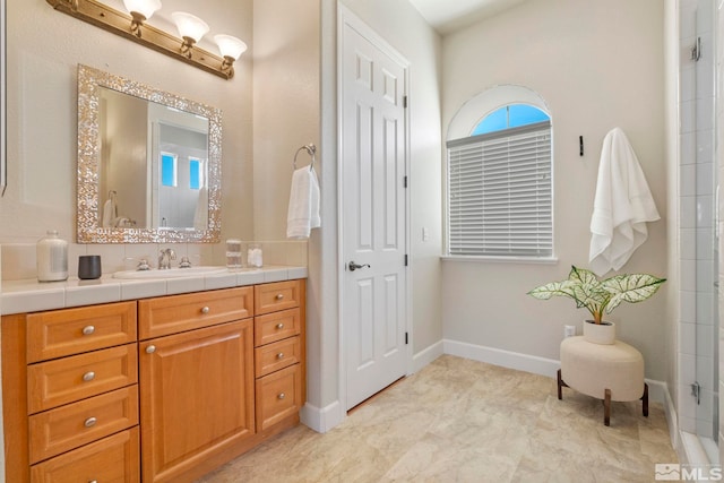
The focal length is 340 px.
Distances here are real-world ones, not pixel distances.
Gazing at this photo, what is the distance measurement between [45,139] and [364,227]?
5.50ft

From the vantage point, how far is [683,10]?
164cm

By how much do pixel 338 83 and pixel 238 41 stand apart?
683mm

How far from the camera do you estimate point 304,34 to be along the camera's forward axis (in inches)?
79.2

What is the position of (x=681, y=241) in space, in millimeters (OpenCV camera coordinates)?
(1527, 0, 1619)

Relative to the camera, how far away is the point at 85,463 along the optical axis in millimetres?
1177

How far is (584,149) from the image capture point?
250cm

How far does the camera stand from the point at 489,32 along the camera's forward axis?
296 cm

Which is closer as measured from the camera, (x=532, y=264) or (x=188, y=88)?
(x=188, y=88)

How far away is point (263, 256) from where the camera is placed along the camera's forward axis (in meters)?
2.25

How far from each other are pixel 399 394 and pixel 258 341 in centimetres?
120

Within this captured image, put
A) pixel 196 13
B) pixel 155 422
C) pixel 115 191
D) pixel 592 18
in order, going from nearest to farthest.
pixel 155 422 < pixel 115 191 < pixel 196 13 < pixel 592 18

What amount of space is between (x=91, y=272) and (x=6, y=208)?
1.38 feet

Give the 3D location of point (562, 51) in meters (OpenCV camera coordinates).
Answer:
(1.54, -1.46, 2.60)

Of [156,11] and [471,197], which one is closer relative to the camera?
[156,11]

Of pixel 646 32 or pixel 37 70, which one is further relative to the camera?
pixel 646 32

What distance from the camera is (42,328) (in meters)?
1.08

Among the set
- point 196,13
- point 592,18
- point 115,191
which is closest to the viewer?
point 115,191

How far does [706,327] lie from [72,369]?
2.58 m

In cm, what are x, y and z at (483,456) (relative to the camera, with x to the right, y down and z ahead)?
(61, 108, 171)

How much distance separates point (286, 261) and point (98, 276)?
0.93 m

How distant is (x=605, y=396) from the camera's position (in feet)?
6.43

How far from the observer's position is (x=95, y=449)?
1.20m
